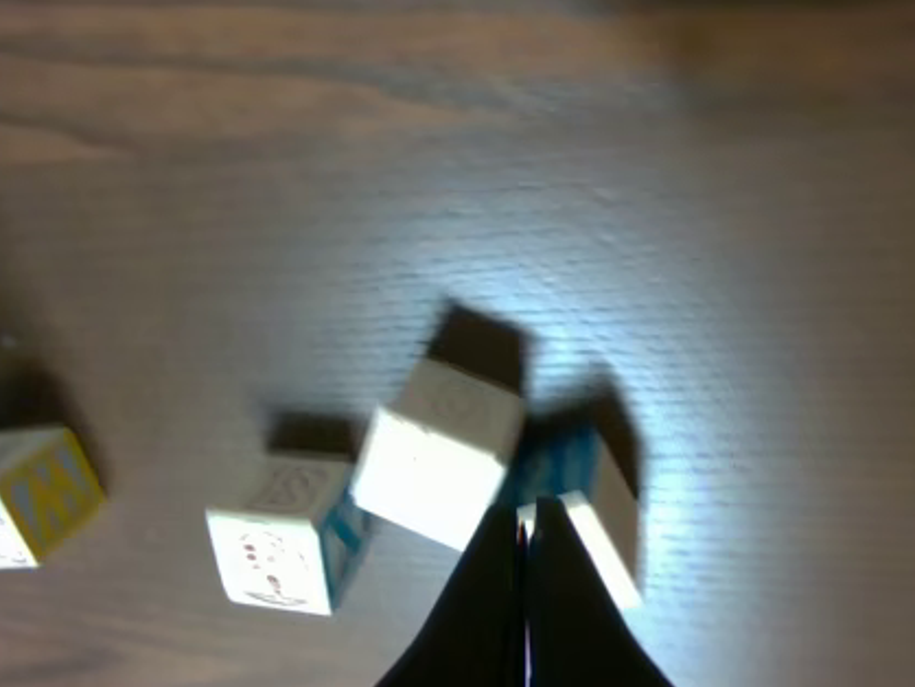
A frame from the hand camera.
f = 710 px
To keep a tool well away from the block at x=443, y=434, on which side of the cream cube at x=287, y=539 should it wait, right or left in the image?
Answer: Left
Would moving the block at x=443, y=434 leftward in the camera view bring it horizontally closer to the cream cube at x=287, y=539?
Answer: Yes
